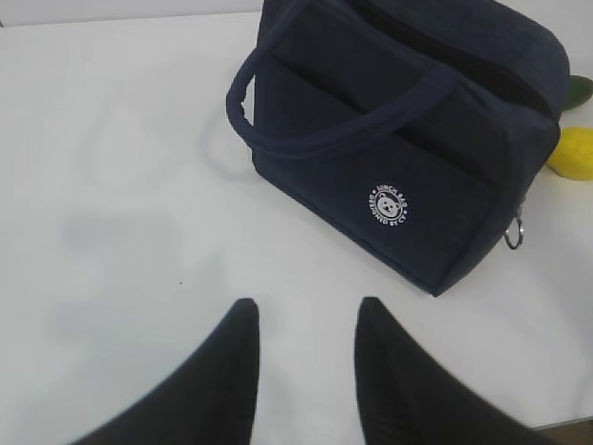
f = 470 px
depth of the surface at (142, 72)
22.9 inches

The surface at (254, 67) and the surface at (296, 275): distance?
7.2 inches

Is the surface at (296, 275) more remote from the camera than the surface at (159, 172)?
No

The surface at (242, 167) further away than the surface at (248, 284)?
Yes

